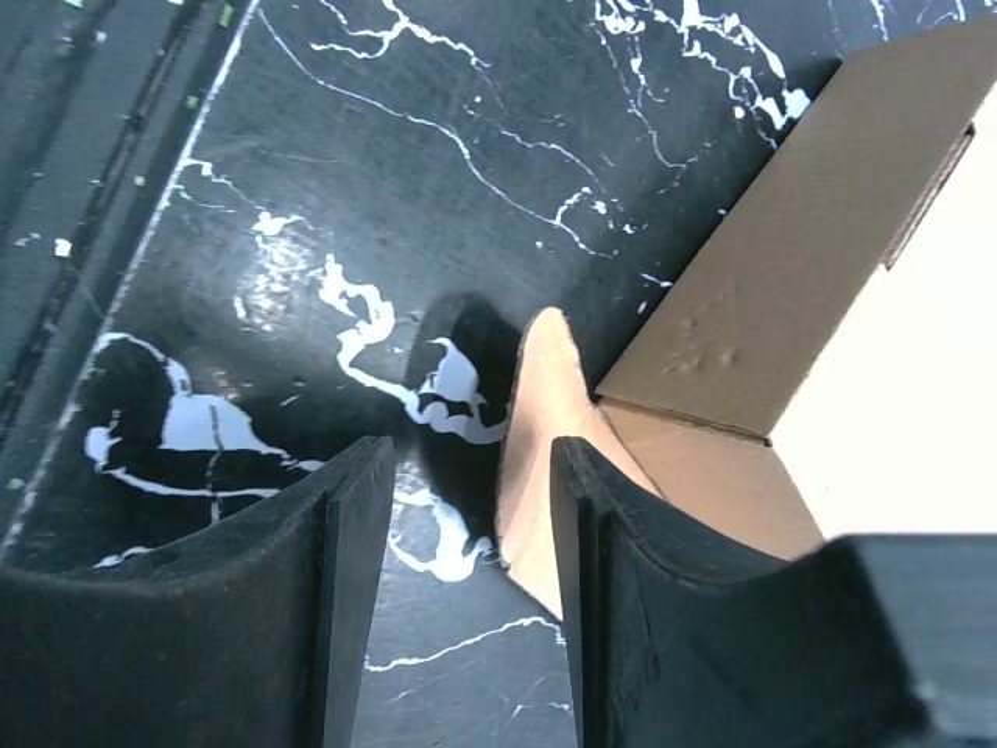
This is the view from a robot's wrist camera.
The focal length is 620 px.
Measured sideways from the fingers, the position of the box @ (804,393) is 3 inches right.
